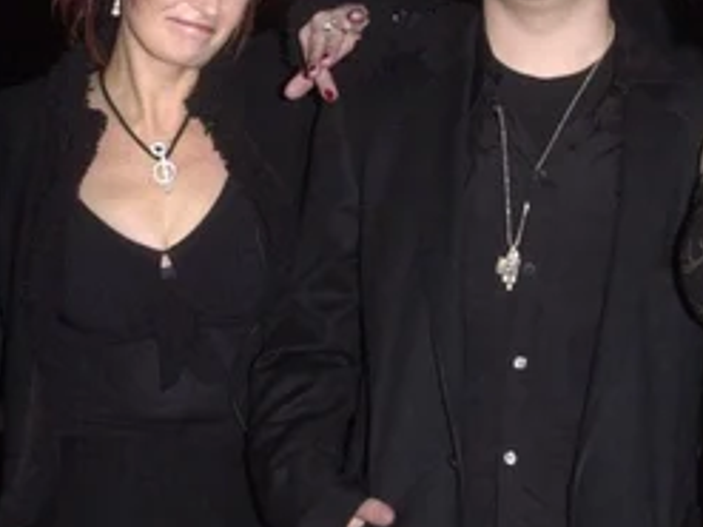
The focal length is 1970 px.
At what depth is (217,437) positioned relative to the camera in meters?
2.79

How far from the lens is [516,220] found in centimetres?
246

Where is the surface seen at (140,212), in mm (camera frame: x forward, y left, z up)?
(2836, 303, 74)

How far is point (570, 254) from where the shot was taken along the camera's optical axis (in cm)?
245

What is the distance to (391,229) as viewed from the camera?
2.50 m

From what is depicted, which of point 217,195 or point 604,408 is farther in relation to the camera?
point 217,195

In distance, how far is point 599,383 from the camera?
2.39 meters

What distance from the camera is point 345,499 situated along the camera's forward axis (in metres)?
2.49

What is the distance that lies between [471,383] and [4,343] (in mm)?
812

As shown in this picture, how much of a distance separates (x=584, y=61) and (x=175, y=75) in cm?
69

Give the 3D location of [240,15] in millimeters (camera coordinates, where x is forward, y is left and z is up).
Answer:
(2881, 163, 363)

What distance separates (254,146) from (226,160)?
0.16ft

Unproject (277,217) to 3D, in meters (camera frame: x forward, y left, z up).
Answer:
(2.86, 0.11, 0.07)

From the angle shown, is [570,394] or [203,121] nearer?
[570,394]

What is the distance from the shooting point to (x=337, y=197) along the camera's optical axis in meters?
2.58

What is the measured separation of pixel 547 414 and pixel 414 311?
0.69 feet

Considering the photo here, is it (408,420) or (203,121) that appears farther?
(203,121)

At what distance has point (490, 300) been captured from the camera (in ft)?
8.03

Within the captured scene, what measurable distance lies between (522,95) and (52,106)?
772 mm

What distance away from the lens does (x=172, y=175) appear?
286 centimetres

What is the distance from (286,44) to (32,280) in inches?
20.1
